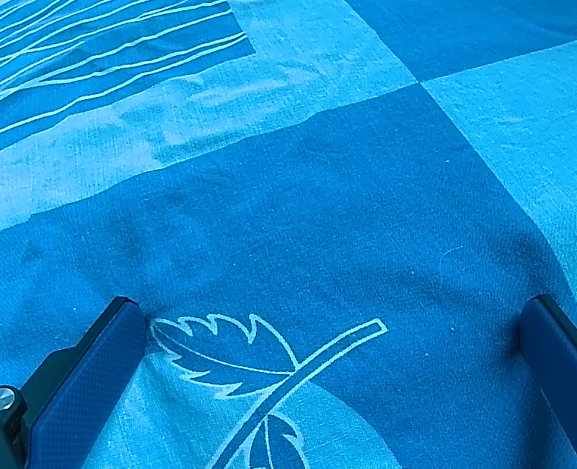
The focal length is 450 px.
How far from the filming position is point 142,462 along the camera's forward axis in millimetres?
91

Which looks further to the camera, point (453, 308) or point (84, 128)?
point (84, 128)

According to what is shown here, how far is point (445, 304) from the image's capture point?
10.4 centimetres

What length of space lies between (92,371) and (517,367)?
95mm

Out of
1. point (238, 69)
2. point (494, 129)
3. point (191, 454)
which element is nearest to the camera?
point (191, 454)

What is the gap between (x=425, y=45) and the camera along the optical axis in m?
0.153

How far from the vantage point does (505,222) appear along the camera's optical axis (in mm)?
113

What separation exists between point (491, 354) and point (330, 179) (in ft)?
0.210

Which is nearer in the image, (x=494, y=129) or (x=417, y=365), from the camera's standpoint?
(x=417, y=365)

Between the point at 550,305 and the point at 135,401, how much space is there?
0.325ft

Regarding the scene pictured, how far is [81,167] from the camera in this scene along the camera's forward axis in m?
0.136

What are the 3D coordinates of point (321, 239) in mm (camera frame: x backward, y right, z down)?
(-116, 8, 1)

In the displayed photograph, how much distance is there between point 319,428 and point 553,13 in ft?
0.638

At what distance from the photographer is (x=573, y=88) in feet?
0.449

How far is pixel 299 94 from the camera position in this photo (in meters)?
0.144

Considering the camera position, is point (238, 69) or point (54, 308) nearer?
point (54, 308)

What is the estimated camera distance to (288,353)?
0.103 meters

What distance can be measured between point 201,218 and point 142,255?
1.9cm

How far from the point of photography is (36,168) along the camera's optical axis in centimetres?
13.8

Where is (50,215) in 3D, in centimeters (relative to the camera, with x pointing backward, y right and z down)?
(-12.7, -7.4, -0.4)

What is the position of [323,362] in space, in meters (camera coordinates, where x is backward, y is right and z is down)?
(-0.101, 0.007, 0.030)

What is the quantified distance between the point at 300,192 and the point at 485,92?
0.074 meters

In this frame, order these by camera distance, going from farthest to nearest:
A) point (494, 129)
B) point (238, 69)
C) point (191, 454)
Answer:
point (238, 69) → point (494, 129) → point (191, 454)
